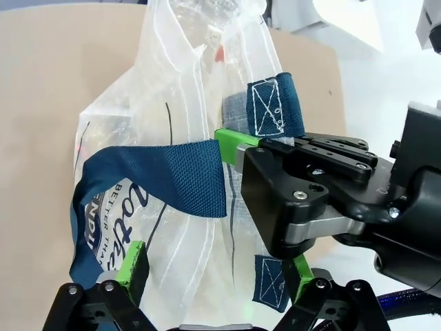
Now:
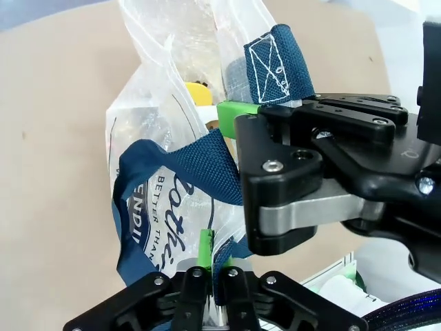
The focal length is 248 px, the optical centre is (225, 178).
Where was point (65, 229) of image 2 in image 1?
[23, 233]
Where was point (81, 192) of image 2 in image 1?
[43, 196]
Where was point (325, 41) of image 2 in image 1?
[291, 73]
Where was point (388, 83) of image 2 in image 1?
[344, 118]
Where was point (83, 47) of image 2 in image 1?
[64, 46]
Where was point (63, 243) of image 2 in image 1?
[21, 248]
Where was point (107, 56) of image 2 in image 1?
[86, 59]
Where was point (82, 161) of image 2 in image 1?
[47, 164]
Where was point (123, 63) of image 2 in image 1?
[100, 68]
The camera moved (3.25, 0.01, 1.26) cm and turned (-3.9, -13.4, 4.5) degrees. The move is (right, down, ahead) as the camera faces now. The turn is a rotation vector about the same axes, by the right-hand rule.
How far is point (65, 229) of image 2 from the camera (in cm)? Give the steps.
In image 1: (23, 233)
Lens distortion: too large to triangulate
Estimated depth ≈ 33.0 cm
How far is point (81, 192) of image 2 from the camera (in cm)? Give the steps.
In image 1: (43, 196)
Lens distortion: too large to triangulate
Estimated depth ≈ 33.6 cm
